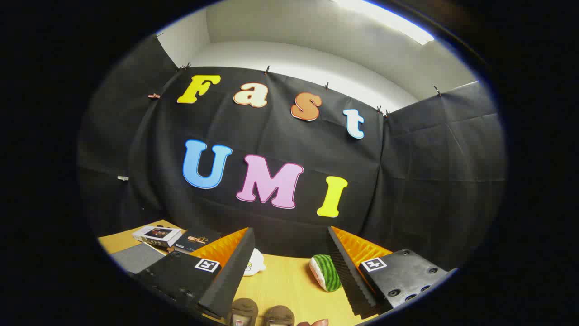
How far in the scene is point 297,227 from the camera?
34.62 inches

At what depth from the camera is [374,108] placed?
45.76 inches

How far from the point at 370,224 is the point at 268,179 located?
82.4 cm

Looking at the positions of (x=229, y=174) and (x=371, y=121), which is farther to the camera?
(x=371, y=121)

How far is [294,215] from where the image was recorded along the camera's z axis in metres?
0.88

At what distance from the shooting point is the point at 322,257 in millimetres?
525

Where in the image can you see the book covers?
(158, 235)

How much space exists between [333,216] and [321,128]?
27.16 inches

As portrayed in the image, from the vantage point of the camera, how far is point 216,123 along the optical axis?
2.689 ft

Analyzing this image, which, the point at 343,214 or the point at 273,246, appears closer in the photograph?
the point at 273,246

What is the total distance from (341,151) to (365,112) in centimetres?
52.3

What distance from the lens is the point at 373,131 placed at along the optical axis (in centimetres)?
108.1

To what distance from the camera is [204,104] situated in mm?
806

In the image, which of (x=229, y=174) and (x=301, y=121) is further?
(x=301, y=121)

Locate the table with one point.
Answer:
(289,283)

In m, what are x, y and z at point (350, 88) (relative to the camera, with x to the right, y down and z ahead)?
(0.565, -0.922, 1.196)

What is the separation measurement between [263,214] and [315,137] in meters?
0.65

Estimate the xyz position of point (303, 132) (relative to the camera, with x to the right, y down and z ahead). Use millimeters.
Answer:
(66, -272, 942)

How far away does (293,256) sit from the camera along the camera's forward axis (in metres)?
0.85
